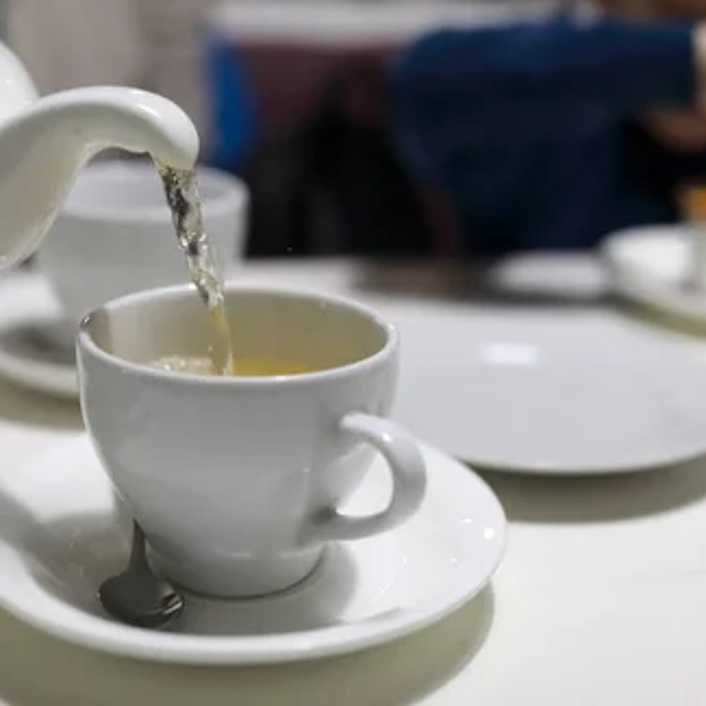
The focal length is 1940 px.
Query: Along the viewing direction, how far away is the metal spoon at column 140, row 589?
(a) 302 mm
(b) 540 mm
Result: (b) 540 mm
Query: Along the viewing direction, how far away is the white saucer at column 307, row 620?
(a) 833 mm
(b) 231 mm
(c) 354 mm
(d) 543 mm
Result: (d) 543 mm
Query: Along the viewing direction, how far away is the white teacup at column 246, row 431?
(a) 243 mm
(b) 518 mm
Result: (b) 518 mm
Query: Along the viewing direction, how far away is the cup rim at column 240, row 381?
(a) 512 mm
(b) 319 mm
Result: (a) 512 mm
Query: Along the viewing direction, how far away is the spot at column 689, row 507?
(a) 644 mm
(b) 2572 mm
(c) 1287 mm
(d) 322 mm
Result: (a) 644 mm
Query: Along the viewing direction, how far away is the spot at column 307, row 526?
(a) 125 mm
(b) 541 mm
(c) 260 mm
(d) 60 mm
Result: (b) 541 mm
